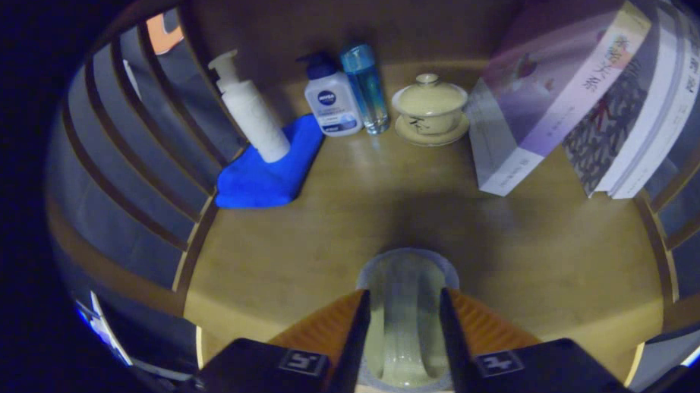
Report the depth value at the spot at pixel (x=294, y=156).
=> Around 29.6cm.
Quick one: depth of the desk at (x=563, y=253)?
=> Approximately 13.4cm.
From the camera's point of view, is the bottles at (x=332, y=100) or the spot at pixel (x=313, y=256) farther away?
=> It would be the bottles at (x=332, y=100).
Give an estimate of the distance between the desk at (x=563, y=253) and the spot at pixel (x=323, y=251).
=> About 21.0cm.
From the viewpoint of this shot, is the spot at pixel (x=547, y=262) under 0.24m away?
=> Yes
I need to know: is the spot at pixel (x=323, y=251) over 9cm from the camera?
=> Yes
